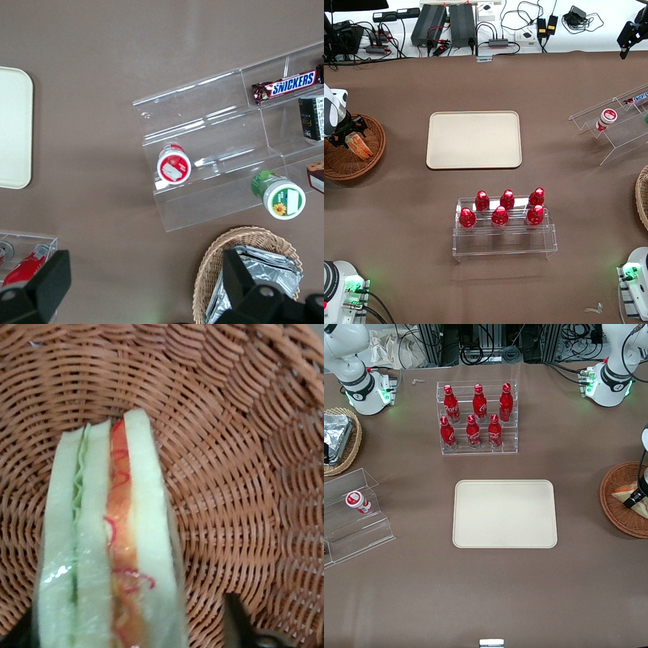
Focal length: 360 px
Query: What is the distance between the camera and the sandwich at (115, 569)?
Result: 12.9cm.
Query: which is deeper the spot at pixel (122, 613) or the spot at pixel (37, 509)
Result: The spot at pixel (37, 509).
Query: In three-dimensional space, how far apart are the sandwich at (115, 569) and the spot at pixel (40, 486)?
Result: 9.5cm.
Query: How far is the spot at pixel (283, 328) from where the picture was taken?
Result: 15.1cm.
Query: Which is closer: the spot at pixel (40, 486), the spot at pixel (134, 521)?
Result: The spot at pixel (134, 521).
